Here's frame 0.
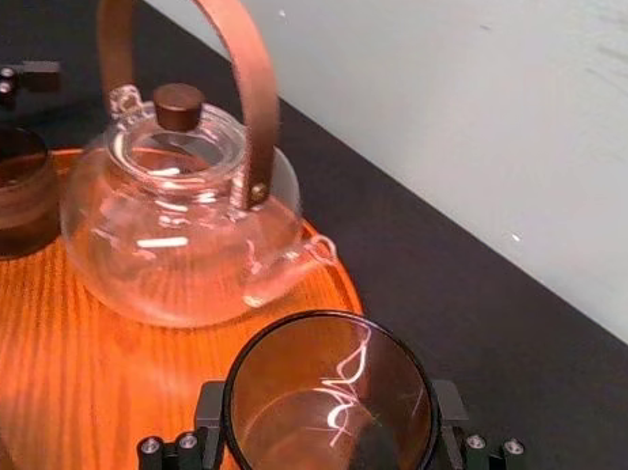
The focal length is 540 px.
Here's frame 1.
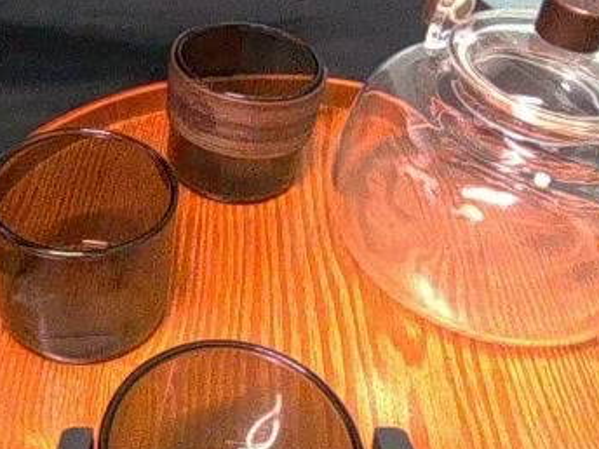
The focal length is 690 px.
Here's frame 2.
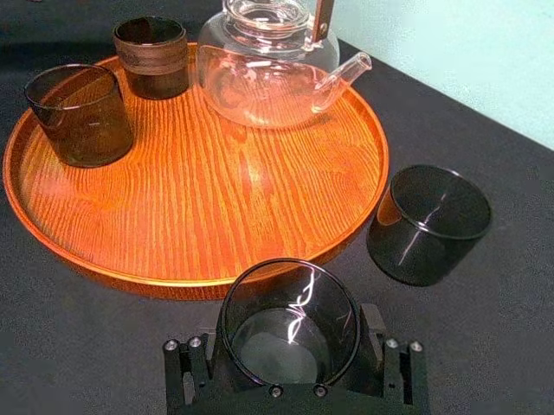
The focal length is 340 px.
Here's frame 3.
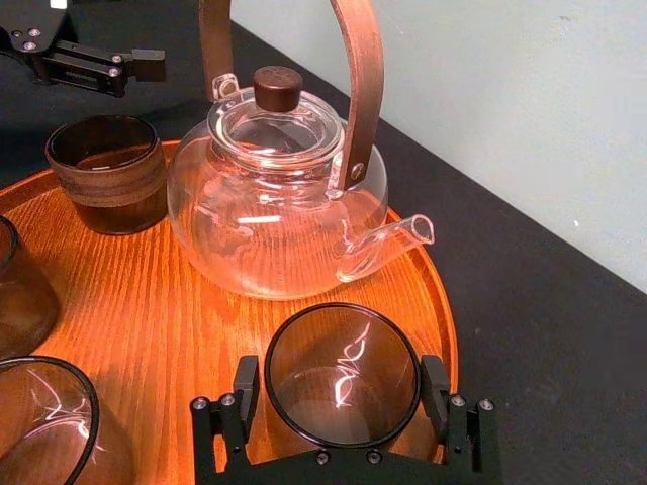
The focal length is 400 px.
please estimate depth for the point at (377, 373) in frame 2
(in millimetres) 151
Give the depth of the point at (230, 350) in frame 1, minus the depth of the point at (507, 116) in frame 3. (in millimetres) -151
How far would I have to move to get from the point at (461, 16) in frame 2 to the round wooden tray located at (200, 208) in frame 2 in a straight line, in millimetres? 358
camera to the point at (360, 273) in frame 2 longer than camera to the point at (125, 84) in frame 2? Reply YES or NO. NO
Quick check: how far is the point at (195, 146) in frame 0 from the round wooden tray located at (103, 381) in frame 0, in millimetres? 136
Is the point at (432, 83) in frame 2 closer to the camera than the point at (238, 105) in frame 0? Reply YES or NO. YES
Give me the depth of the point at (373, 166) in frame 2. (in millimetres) 313
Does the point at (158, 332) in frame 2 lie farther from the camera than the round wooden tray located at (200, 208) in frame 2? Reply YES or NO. NO
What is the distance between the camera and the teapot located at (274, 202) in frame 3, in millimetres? 213
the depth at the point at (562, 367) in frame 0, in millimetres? 338
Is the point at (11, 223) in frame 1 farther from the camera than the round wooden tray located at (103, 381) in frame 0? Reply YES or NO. NO
